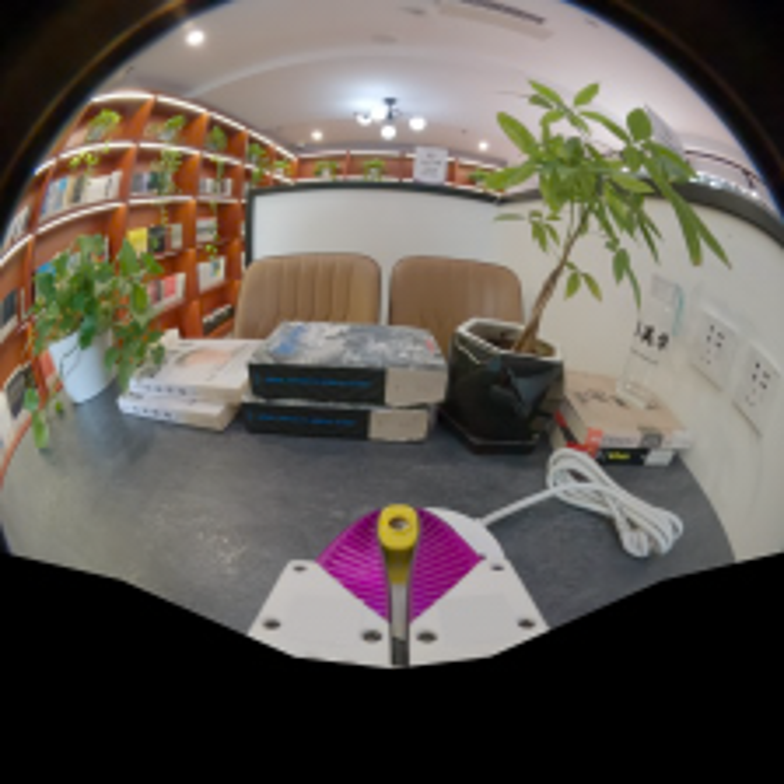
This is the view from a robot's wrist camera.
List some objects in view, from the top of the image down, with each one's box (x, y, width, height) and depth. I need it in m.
1. green leafy plant: [248, 144, 25, 42], 2.556 m
2. green potted tree: [364, 158, 21, 24], 3.600 m
3. green leafy plant: [315, 161, 25, 17], 3.595 m
4. brown leather chair: [234, 252, 148, 88], 0.778 m
5. brown leather chair: [388, 256, 134, 101], 0.816 m
6. black plant pot: [441, 318, 123, 137], 0.286 m
7. thick black book: [248, 322, 200, 84], 0.291 m
8. white book: [130, 340, 132, 66], 0.345 m
9. white book: [119, 392, 119, 38], 0.309 m

